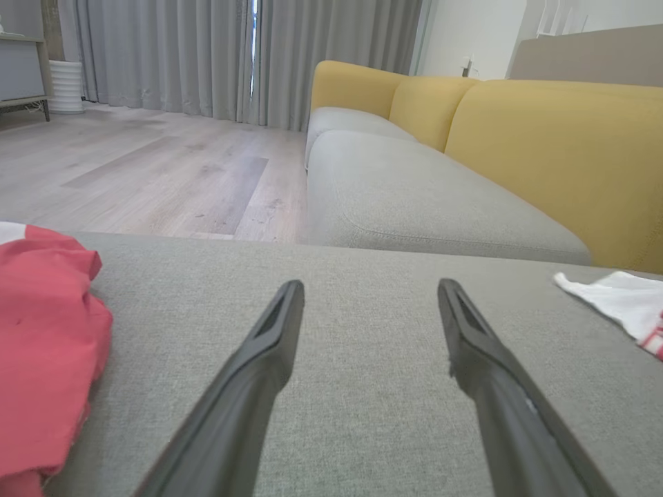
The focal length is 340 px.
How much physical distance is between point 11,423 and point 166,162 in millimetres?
1964

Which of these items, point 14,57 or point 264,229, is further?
point 14,57

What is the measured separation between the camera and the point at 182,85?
3.267 meters

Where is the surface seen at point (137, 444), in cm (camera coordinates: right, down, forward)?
(-9.3, 9.5, 16.5)

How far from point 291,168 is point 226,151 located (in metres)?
0.467

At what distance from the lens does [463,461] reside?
16.6 centimetres

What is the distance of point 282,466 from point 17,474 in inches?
3.89

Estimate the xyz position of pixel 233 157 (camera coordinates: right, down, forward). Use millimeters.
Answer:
(-595, -564, 2187)

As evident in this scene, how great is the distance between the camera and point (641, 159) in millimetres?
606

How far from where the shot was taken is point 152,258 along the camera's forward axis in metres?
0.332

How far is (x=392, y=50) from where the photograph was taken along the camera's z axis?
3.218 metres

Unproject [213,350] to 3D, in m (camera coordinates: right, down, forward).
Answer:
(-0.075, 0.066, 0.223)

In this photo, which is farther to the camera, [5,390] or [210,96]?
[210,96]

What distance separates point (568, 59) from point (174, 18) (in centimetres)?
315.3

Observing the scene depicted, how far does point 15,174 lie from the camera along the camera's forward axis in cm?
147.9

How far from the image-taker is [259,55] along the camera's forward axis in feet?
10.521

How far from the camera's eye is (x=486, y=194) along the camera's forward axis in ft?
2.606

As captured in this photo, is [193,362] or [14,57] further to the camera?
[14,57]

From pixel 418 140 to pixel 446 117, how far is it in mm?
290

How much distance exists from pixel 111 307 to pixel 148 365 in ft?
0.242

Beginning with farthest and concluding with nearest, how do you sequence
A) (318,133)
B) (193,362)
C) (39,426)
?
(318,133), (193,362), (39,426)

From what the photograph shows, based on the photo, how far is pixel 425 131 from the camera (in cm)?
177.5

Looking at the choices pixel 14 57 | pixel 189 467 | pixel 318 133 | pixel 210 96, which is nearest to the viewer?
pixel 189 467
